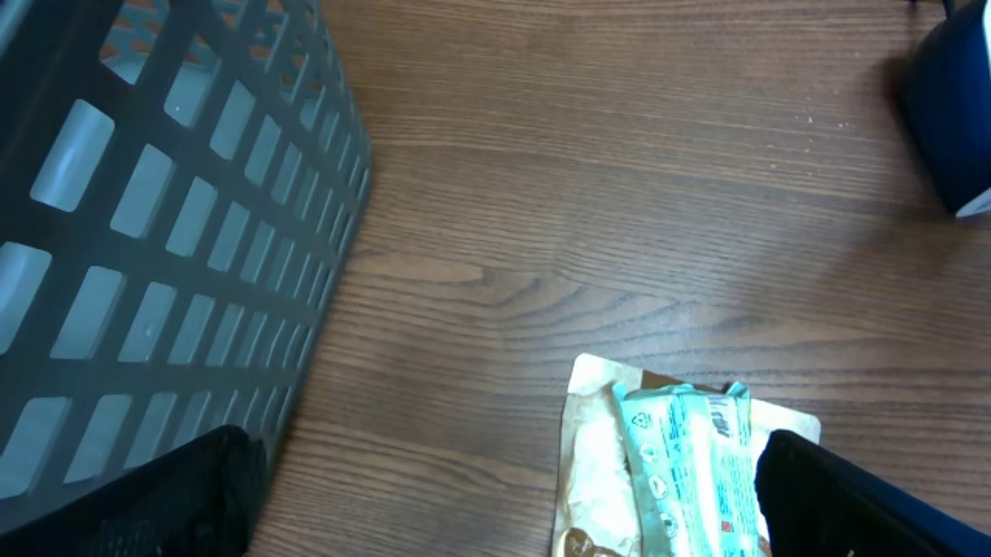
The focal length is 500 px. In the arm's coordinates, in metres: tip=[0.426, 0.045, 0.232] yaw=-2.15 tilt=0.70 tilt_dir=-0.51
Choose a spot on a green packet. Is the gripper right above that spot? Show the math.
Green packet: at (686, 424)
Spot straight below the gripper: (517, 420)
Error right in the picture ~ 0.097 m
Error up in the picture ~ 0.000 m
Picture right, in the arm's axes = (cos(yaw), sin(yaw)) = (cos(-2.15), sin(-2.15)) = (-0.547, -0.837)
Picture up, in the arm's axes = (-sin(yaw), cos(yaw)) = (0.837, -0.547)
Move = error right * picture right + error up * picture up = 0.097 * (-0.547, -0.837) + 0.000 * (0.837, -0.547) = (-0.053, -0.081) m
Goal = tip + move = (0.426, 0.045) + (-0.053, -0.081) = (0.373, -0.036) m
Distance to move = sqrt((-0.053)**2 + (-0.081)**2) = 0.097 m
Lined up (within 0.02 m)? 0.097 >= 0.02, so no
